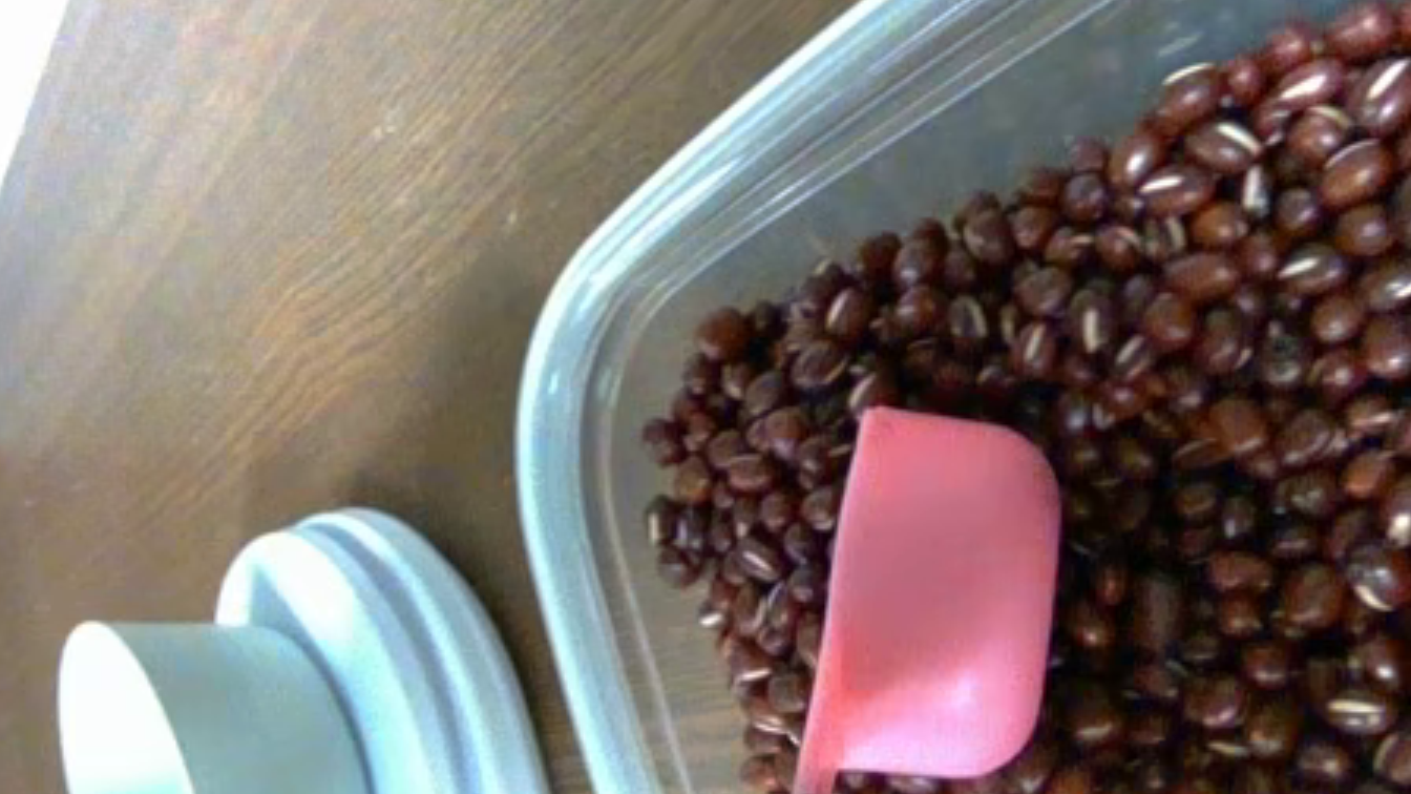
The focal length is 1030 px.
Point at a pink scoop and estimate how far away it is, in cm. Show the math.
Location: (933, 647)
Endpoints: (912, 774), (970, 423)
Size in the image = √((970 − 912)² + (774 − 423)²) = 356 px
Real size ≈ 4.0 cm
Depth = focal length × real size / size in the image = 1030 × 4.0 / 356 = 11.6 cm
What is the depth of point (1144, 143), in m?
0.120
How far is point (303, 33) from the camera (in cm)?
33.7
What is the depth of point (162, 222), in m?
0.440
